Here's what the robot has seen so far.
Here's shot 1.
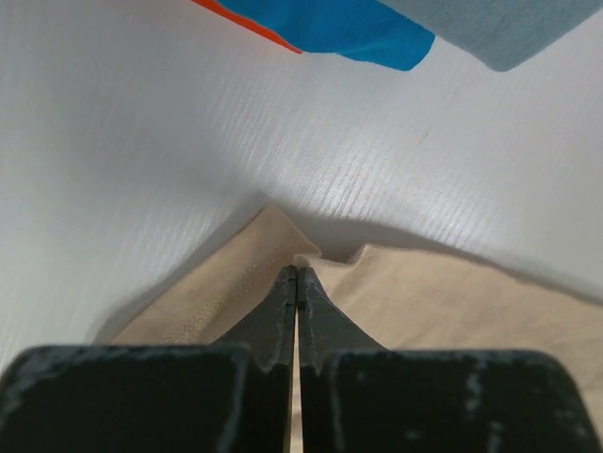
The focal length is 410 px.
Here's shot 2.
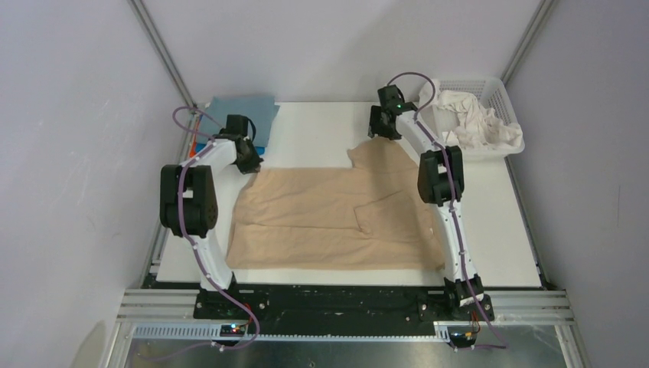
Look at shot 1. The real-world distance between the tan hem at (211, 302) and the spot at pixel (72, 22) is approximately 11.6 cm.
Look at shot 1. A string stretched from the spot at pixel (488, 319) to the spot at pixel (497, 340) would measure 1.7 cm.
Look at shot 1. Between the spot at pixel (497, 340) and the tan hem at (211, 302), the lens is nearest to the tan hem at (211, 302).
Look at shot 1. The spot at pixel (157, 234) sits 16.2 cm from the camera.
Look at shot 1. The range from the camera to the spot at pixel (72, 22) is 12.7 cm.
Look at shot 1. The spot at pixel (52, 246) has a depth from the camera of 15.6 cm.
